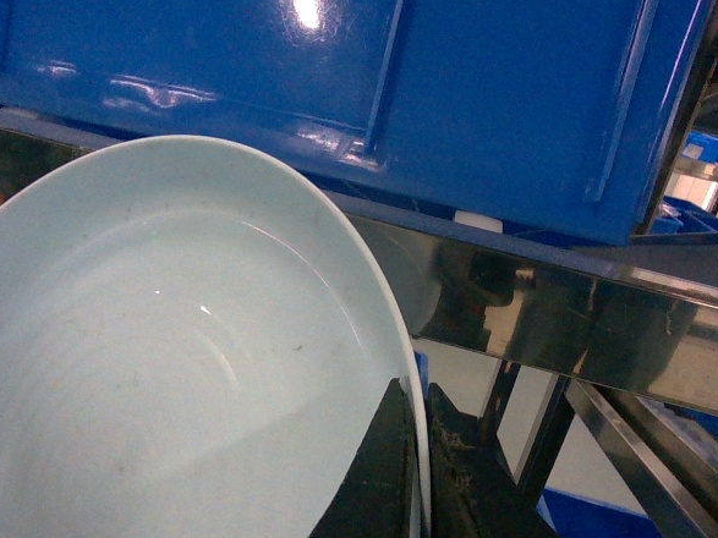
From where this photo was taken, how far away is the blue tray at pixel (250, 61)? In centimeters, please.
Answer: Roughly 21cm from the viewpoint.
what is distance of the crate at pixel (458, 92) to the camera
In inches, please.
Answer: The crate at pixel (458, 92) sits about 8in away.
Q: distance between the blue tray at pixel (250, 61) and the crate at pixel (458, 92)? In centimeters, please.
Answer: Roughly 9cm in a straight line.
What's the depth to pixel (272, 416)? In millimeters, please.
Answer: The camera is 119mm from pixel (272, 416).
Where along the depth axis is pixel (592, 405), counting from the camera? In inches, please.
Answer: Estimated at 28in.
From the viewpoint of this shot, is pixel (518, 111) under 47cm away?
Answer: Yes.
